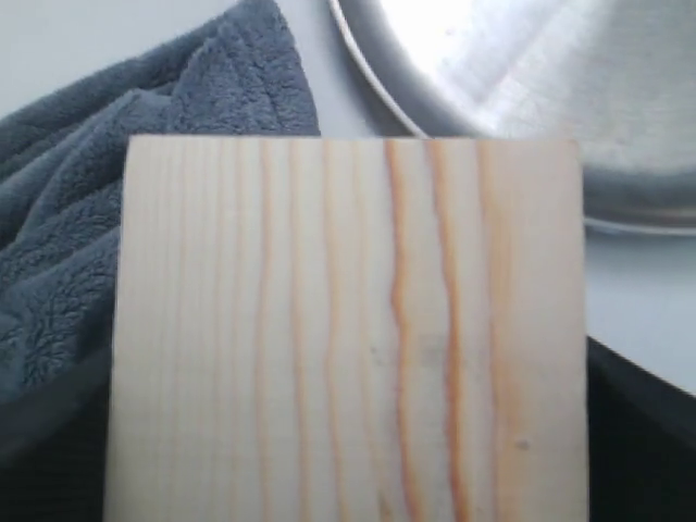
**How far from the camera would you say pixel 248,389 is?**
about 7.9 centimetres

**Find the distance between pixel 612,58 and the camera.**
about 20.0 centimetres

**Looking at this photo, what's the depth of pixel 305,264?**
about 8.0 centimetres

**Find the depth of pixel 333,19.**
about 21.3 centimetres

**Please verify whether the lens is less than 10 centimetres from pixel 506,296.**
yep

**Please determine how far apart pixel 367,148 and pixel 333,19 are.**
about 15.0 centimetres

